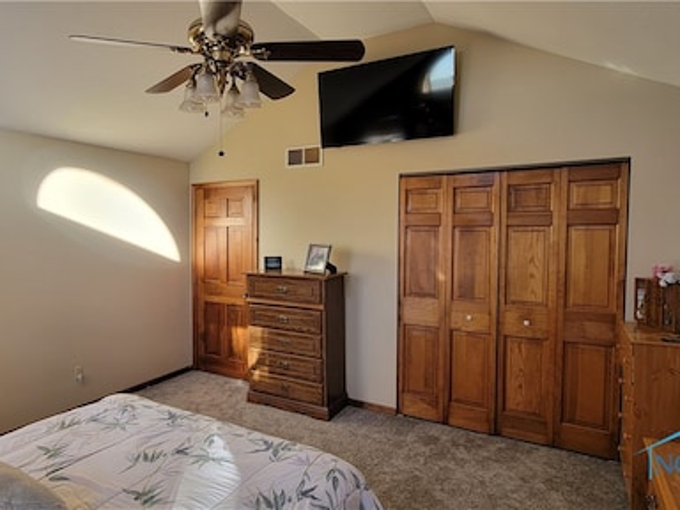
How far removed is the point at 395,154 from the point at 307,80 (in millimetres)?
1039

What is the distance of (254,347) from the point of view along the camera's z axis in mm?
3932

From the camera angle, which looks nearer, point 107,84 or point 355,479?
point 355,479

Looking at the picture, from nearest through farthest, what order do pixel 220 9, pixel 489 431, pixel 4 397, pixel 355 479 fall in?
pixel 220 9, pixel 355 479, pixel 4 397, pixel 489 431

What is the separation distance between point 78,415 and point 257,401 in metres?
2.05

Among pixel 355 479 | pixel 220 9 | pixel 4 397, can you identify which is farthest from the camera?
pixel 4 397

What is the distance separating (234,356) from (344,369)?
123 centimetres

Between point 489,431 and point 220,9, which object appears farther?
point 489,431

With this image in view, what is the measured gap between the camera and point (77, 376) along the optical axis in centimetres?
350

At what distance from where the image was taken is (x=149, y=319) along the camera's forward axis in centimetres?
426

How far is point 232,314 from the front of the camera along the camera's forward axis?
4.58 meters

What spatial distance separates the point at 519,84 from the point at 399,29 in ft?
3.21

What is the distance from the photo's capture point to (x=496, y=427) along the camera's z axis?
12.0 feet

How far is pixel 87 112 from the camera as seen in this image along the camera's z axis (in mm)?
3154

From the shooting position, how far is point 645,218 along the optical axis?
326cm

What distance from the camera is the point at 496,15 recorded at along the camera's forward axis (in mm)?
2852

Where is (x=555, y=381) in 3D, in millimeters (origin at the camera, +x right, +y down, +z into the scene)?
(1419, 865, 3506)

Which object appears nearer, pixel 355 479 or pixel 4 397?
pixel 355 479

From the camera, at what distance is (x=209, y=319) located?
4.70 metres

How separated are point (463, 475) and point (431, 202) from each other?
1888mm

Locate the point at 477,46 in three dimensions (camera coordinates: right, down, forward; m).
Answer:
(0.92, -1.46, 3.51)

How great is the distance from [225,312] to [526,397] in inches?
106

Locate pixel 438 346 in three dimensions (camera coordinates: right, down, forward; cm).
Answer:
(72, 71, 380)
